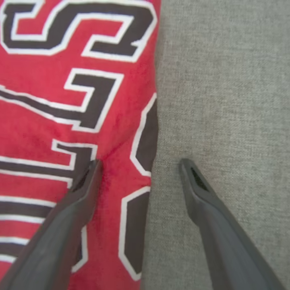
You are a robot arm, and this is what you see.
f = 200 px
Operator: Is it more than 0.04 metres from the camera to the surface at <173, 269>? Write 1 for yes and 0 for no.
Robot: 1
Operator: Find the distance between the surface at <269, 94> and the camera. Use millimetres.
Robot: Roughly 102 millimetres.
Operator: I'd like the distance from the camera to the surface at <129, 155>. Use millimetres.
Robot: Roughly 106 millimetres.
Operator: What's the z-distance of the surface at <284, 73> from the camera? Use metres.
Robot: Roughly 0.103 metres.
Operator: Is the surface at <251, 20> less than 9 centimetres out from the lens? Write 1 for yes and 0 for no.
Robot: 0
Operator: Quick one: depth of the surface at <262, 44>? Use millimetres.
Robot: Roughly 108 millimetres.
